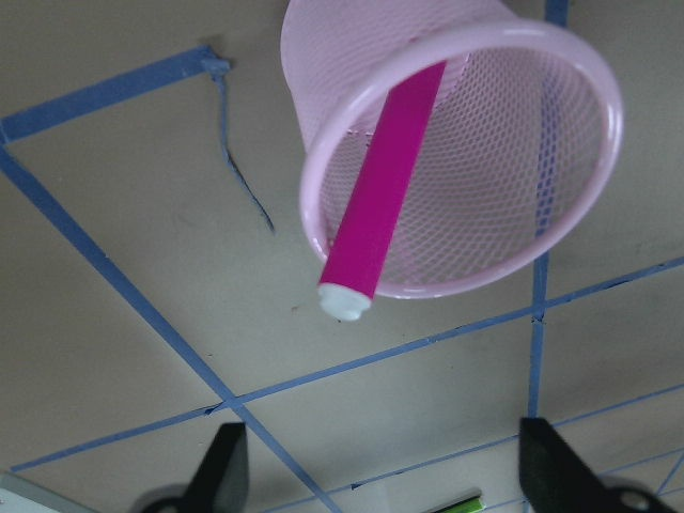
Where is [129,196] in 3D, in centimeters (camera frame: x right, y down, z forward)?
(-10.1, -2.8, 23.3)

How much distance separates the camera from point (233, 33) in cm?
19.1

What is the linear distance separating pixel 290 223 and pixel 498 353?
23.0 cm

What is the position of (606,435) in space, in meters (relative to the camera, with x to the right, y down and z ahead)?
(0.316, 0.215, 0.596)

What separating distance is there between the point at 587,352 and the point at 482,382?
0.10 metres

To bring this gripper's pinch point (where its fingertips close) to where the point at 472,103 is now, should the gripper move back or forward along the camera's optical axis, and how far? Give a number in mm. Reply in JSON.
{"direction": "forward", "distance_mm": 38}

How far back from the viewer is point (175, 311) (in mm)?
296

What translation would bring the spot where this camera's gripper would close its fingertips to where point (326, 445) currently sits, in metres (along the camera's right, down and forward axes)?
(-0.028, 0.119, 0.305)

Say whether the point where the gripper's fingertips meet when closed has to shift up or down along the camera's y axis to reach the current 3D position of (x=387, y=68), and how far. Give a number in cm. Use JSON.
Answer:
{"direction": "up", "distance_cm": 9.9}

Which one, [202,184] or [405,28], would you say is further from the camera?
[202,184]

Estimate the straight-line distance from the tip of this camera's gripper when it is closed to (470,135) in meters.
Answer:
0.12

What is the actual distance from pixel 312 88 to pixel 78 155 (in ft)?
0.36

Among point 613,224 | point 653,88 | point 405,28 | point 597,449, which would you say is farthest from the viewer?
point 597,449

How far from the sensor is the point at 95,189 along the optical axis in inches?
8.96

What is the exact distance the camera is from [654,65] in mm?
237

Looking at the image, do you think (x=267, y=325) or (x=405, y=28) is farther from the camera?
(x=267, y=325)

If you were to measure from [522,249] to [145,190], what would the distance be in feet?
0.55

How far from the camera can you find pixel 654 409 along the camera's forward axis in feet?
1.86

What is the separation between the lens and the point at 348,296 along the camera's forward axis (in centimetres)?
13.9

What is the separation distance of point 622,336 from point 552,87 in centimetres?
34.9

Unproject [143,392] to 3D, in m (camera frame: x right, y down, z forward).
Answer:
(-0.141, 0.096, 0.349)

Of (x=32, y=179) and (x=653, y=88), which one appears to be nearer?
(x=32, y=179)

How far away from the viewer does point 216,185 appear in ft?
0.78

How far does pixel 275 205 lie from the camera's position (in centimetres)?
25.4

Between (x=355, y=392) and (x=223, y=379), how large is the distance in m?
0.11

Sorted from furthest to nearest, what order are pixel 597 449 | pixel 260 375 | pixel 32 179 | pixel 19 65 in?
pixel 597 449, pixel 260 375, pixel 32 179, pixel 19 65

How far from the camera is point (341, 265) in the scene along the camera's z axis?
140 millimetres
